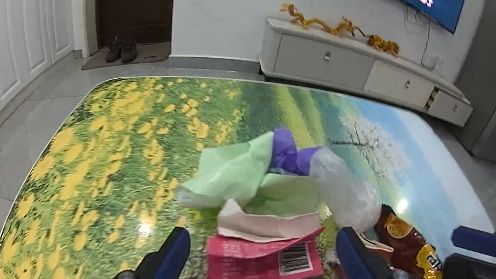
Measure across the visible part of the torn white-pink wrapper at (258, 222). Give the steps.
Actual size ≈ 5.9 cm
Edge pixels: (217, 217), (316, 231)
Size in the image = √((316 - 217)² + (231 - 217)²) = 100 px
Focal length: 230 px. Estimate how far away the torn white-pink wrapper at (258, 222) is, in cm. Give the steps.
Distance = focal length · actual size / size in the image = 230 · 5.9 / 100 = 13.6 cm
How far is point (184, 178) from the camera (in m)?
0.179
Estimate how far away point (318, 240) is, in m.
0.160
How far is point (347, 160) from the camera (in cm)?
23.2
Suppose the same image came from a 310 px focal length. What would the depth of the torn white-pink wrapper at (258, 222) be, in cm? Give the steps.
Distance = focal length · actual size / size in the image = 310 · 5.9 / 100 = 18.3 cm
